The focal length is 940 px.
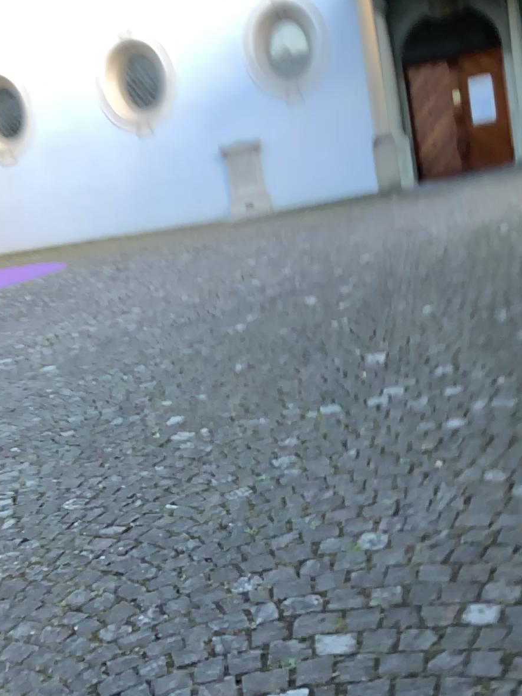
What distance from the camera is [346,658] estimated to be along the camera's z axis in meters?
2.18

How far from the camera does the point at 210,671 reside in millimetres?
2291

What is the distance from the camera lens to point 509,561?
2.45 meters

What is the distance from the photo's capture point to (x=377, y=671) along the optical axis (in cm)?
210

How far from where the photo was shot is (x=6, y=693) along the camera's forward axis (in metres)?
2.41

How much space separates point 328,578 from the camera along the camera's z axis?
2.61m

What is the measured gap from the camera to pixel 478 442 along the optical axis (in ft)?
10.9

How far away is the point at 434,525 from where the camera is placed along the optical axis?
2758 millimetres

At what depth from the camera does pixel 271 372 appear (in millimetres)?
4970
